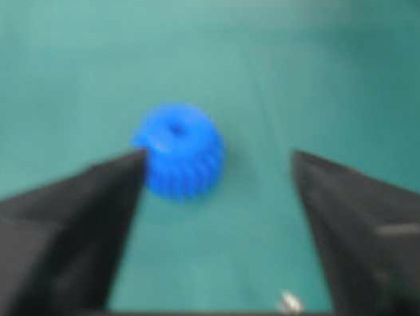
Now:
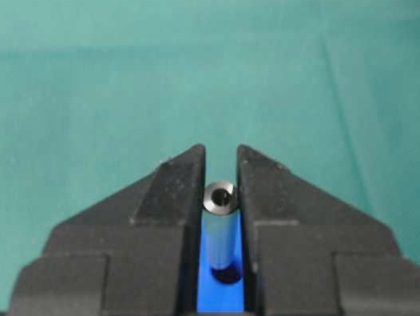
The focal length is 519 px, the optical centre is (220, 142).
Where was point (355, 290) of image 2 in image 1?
on the gripper
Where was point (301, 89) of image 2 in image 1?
[227, 73]
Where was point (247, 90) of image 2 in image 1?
[193, 73]
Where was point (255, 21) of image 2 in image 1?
[199, 38]
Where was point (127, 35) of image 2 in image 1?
[116, 46]
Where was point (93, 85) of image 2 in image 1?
[95, 72]
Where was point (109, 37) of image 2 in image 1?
[105, 47]
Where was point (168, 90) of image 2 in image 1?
[143, 74]
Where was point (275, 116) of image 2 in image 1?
[211, 87]
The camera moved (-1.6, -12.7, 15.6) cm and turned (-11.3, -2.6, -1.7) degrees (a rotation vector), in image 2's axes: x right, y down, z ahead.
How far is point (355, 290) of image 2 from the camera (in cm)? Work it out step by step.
Same point in image 1: it moves with the camera, so can't triangulate
Depth ≈ 7.9 cm
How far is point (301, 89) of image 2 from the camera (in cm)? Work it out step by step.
Same point in image 1: (227, 73)
Lens distortion: small
Without the rotation = (227, 73) rotated by (11.3, 2.6, 1.7) degrees = (255, -35)
Disparity in y = -35 - 89 = -124 px
Pixels from centre = -35 - 142 = -177 px
Depth = (focal length × move down - pixels from centre × move ahead) / disparity = (519 × (-12.7) - (-177) × 15.6) / (-124) = (-6591.3 - (-2761.2)) / (-124) = -3830.1 / (-124) = 30.9 cm
